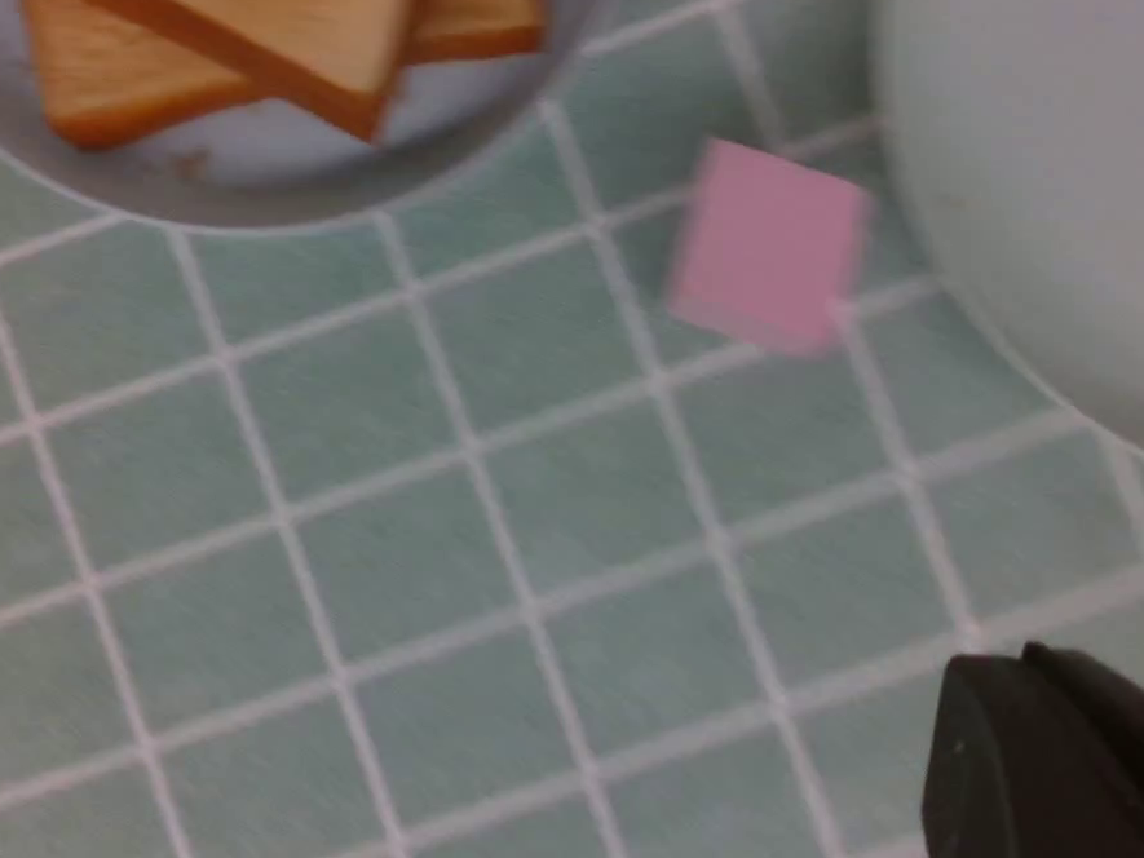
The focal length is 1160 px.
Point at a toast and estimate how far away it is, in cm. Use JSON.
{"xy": [128, 83], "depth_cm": 26.8}
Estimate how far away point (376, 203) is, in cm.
26.5
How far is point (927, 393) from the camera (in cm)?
28.0
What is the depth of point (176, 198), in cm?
27.2
